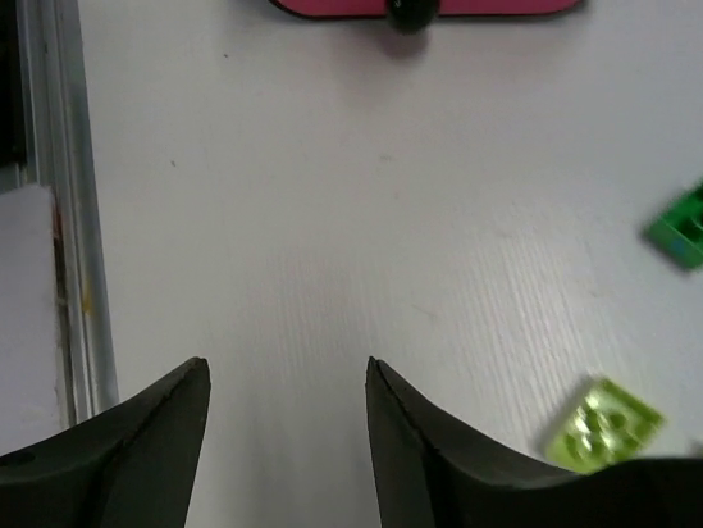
> If the camera were rotated 180 degrees about its viewing axis, would the dark green square lego seen at (684, 231) appear to the right of the gripper?
no
> Would a rule saying the gripper must be to the left of the dark green square lego seen at (684, 231), in the camera's view, be satisfied?
yes
